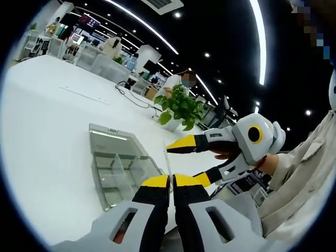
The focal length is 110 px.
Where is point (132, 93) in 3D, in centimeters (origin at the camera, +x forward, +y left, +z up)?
(104.9, 38.6, 32.3)

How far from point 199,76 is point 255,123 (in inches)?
224.63

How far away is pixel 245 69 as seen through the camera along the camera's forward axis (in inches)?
100.36

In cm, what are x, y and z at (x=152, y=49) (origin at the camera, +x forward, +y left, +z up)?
(461.1, 91.3, 384.5)

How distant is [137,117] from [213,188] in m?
0.551

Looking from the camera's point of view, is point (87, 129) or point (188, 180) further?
point (87, 129)

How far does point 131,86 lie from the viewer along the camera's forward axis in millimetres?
2776

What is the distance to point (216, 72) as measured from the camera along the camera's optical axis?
398.5cm

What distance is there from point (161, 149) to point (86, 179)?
13.92 inches

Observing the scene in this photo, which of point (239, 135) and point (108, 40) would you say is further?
point (108, 40)

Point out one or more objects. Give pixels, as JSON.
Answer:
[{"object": "open plastic box", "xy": [100, 176]}]

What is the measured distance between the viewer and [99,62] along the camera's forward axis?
0.772m

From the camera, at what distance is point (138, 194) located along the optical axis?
0.066 meters

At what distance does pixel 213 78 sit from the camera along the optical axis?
459.8 centimetres

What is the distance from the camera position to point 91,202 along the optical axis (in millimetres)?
120

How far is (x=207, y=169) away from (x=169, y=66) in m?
6.192

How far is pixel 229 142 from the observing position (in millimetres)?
174

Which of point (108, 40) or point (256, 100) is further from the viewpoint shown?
point (256, 100)
